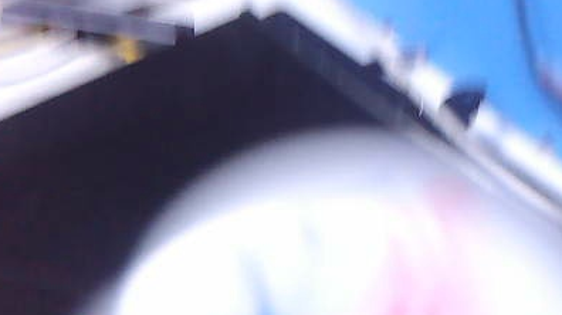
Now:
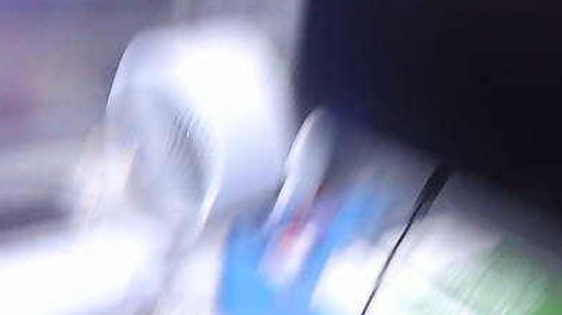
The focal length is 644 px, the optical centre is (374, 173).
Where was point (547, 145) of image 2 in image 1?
out of view
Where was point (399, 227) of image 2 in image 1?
out of view
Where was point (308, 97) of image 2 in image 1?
out of view
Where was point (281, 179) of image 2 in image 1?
out of view
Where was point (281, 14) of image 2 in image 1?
out of view
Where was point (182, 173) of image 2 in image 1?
out of view
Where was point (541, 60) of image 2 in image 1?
out of view
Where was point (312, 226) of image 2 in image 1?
out of view
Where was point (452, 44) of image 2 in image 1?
out of view
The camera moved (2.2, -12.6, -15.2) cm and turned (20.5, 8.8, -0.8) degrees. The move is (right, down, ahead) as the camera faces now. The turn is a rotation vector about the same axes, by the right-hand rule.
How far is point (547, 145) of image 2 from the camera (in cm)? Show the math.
In image 1: out of view, so can't triangulate
Depth by eye ≈ 43.9 cm
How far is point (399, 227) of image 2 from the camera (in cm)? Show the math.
In image 1: out of view, so can't triangulate
Depth by eye ≈ 61.1 cm
